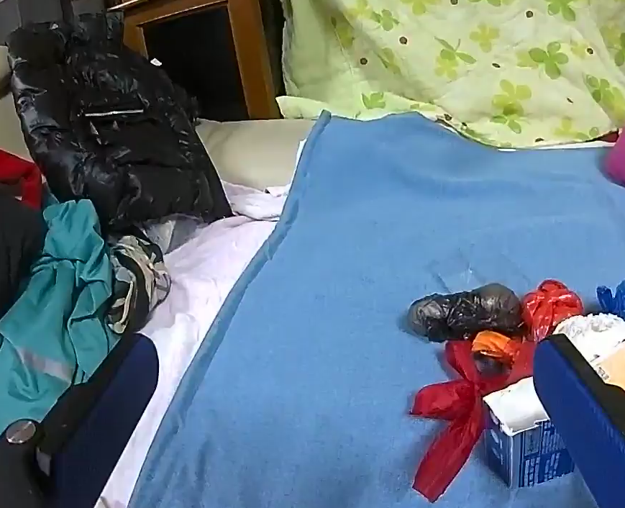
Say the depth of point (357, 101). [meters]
1.069
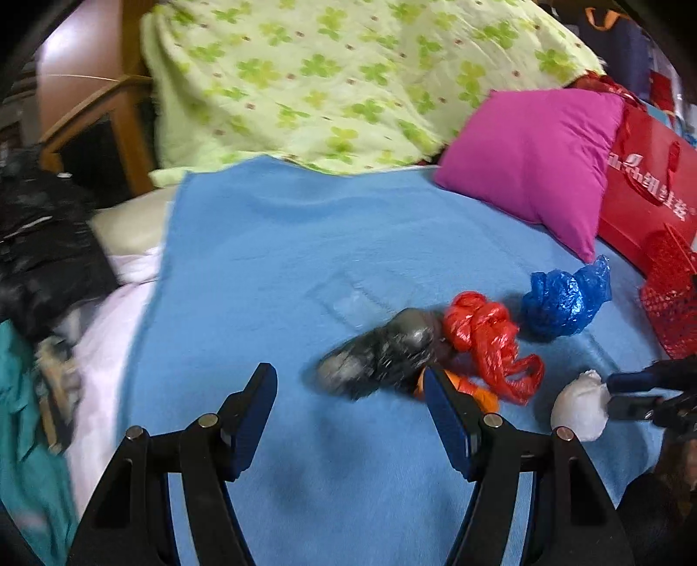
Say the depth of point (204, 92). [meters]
0.490
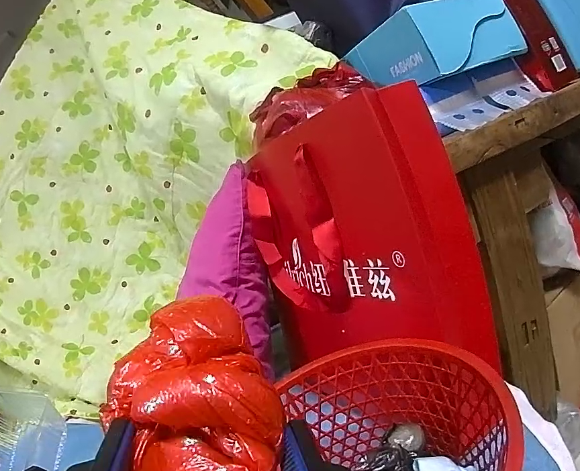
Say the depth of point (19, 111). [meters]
1.111
